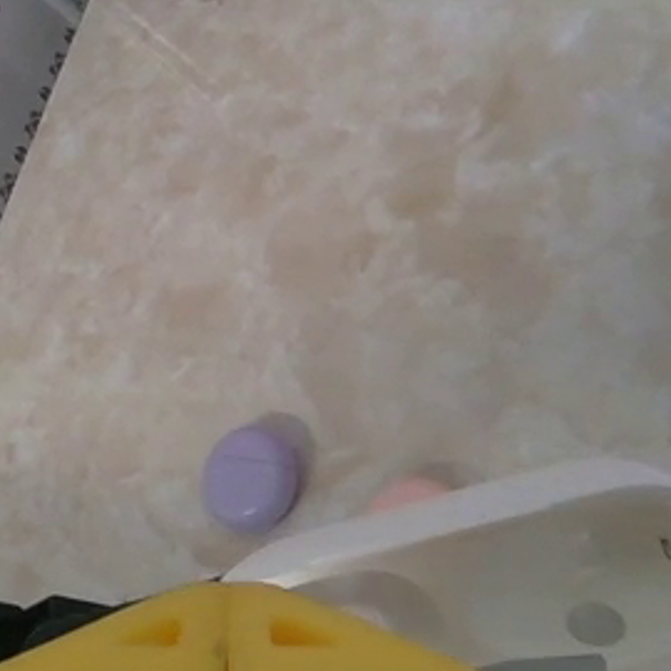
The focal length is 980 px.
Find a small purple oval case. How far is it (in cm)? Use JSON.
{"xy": [254, 465], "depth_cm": 45.2}
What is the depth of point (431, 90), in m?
0.507
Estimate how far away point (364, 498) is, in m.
0.429
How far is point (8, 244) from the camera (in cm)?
69.8
